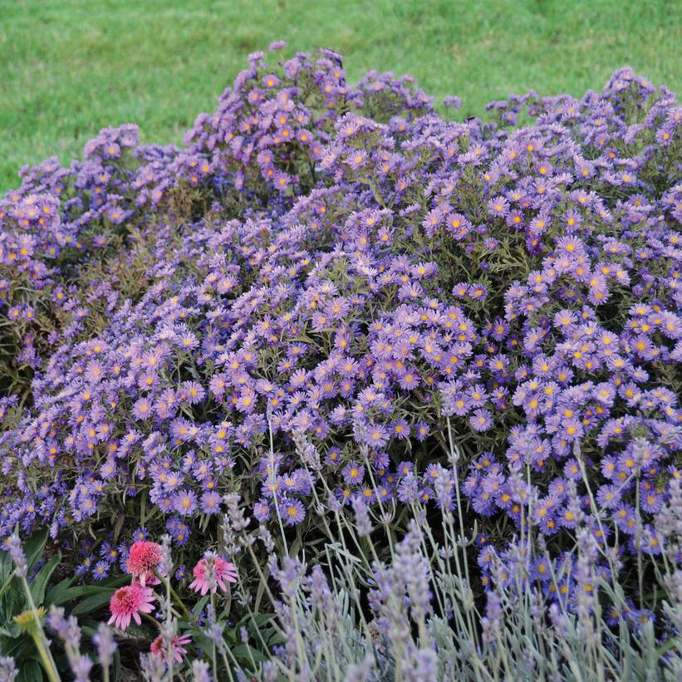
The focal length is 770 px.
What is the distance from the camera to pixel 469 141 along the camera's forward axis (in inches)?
121

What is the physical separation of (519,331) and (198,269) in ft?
4.33

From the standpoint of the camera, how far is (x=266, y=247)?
3059 millimetres

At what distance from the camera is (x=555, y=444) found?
2.15 metres

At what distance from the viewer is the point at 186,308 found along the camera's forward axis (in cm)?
285

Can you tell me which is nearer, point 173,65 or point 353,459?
point 353,459

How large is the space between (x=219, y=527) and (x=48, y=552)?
94 cm

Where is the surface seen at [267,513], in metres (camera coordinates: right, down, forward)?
(-0.22, 0.51, 2.28)

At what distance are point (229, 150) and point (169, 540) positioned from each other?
244 cm

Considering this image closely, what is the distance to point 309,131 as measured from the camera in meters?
3.44

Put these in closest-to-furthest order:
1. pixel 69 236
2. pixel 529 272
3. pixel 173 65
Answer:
pixel 529 272 → pixel 69 236 → pixel 173 65

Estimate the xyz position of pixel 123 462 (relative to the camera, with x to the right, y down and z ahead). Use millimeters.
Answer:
(-740, 412, 2617)

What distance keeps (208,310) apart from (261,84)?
4.37 ft

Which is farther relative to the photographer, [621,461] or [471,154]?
[471,154]

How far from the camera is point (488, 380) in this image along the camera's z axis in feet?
8.17

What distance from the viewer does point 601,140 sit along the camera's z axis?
2928 mm

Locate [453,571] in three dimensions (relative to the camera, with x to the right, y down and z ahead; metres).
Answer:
(0.36, 0.73, 2.44)

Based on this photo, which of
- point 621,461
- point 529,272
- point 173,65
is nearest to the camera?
point 621,461

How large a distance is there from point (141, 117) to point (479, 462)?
5553 millimetres

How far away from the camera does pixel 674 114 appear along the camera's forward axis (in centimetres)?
280

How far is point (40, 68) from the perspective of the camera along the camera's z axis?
8023mm

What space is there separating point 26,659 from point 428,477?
1.27m
